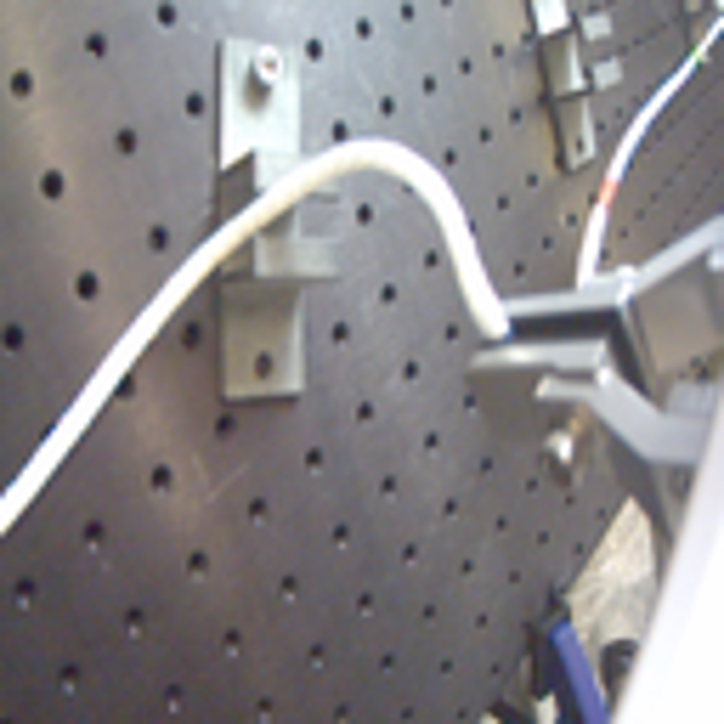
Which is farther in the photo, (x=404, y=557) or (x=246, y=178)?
(x=404, y=557)

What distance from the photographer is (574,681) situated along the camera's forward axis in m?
0.268

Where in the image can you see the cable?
(359, 155)

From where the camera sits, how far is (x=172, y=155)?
17.1 centimetres

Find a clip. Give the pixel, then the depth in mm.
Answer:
(279, 257), 164 mm

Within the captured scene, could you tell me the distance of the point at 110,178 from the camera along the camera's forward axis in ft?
0.526

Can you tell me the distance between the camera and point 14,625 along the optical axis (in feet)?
0.474

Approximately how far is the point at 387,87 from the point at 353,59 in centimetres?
1.7

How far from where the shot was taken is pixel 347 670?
21.5 centimetres

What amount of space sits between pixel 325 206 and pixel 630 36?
0.840 feet

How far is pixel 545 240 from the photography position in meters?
0.284

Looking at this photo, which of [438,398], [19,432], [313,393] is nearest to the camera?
[19,432]

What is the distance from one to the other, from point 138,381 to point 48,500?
0.124 feet

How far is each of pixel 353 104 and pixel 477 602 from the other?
0.552ft

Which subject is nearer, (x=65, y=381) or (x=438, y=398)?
(x=65, y=381)

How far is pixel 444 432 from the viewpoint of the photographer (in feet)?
0.791

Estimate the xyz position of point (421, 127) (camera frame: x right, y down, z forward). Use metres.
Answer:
(0.022, -0.072, 0.230)

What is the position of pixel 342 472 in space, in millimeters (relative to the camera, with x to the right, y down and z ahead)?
(-9, 28, 212)

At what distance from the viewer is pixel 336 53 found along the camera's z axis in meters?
0.205
